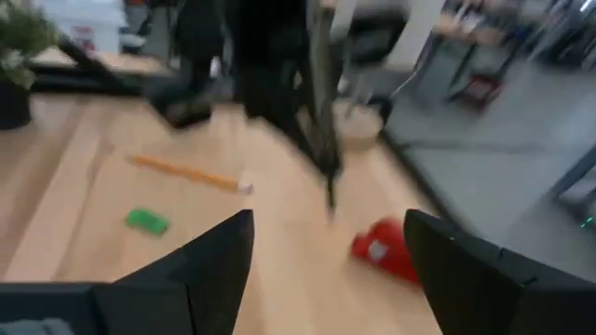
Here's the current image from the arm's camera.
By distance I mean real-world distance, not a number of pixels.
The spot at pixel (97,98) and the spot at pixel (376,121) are 525 mm apart.
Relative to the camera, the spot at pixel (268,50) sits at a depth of 196 mm.
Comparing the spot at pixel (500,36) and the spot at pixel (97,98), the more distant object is the spot at pixel (500,36).
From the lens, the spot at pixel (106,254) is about 319 mm away.
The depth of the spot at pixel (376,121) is 617 mm.
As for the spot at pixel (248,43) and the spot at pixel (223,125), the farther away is the spot at pixel (223,125).
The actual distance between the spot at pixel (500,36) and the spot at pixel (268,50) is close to 3440 mm.
